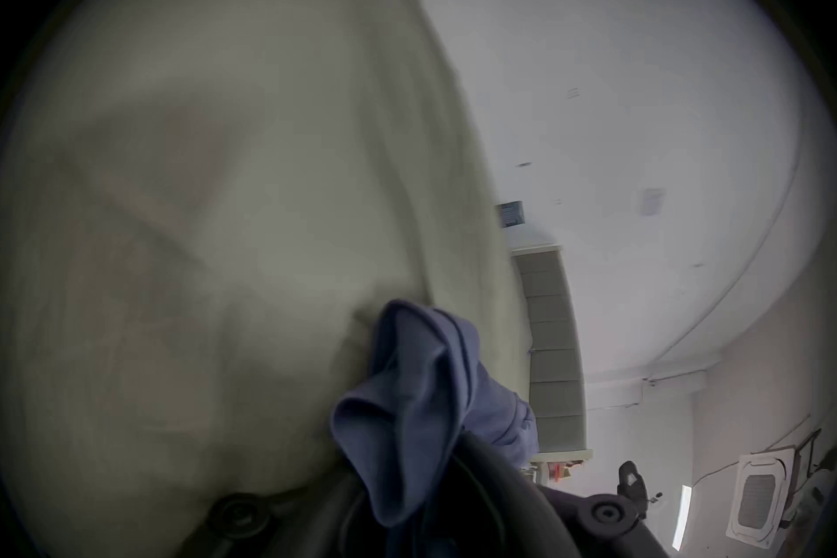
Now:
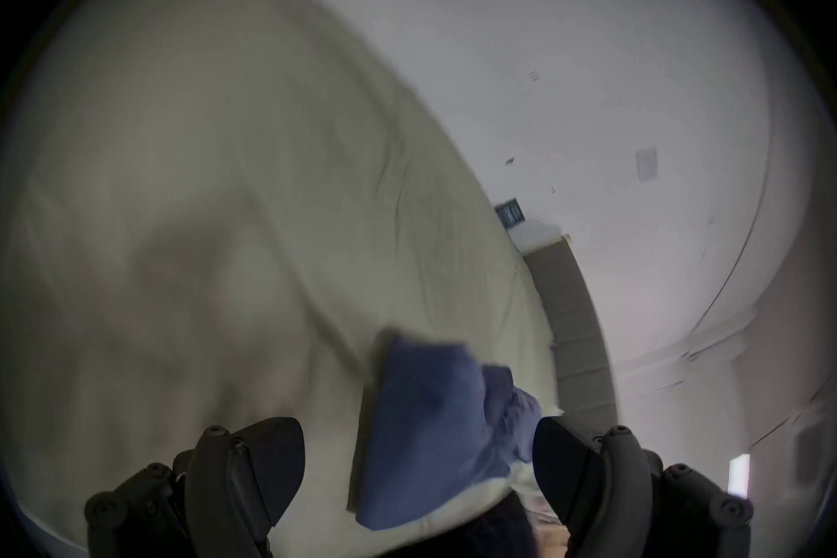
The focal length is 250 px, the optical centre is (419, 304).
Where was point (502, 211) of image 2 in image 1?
[504, 209]
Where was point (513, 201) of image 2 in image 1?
[518, 203]
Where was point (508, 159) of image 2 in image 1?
[523, 162]
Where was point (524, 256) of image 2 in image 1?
[515, 257]
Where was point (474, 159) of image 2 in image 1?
[490, 156]
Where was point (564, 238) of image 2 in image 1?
[556, 248]
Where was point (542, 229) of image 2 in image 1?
[537, 235]
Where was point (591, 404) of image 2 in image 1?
[558, 412]
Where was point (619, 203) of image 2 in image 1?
[617, 227]
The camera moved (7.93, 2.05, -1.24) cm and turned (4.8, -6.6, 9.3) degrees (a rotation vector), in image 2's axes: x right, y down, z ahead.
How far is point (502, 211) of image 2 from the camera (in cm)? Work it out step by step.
In image 1: (504, 209)
Lens distortion: too large to triangulate
Estimated depth: about 127.8 cm
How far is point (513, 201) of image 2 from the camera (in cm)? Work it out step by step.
In image 1: (518, 203)
Lens distortion: too large to triangulate
Estimated depth: about 122.0 cm
